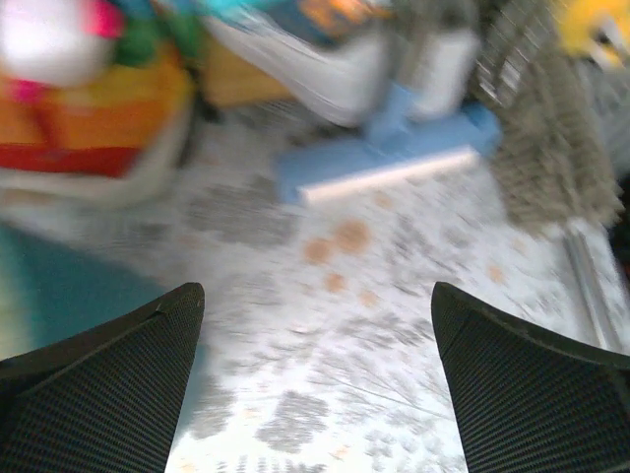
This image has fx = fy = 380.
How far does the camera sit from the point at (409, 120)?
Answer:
37.4cm or so.
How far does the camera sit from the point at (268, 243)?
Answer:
42.3cm or so.
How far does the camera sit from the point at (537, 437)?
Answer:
7.7cm or so.
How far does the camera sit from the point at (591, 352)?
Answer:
7.8cm or so.
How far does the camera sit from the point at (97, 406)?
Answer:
7.8cm or so.
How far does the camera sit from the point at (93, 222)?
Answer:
43.4cm or so.
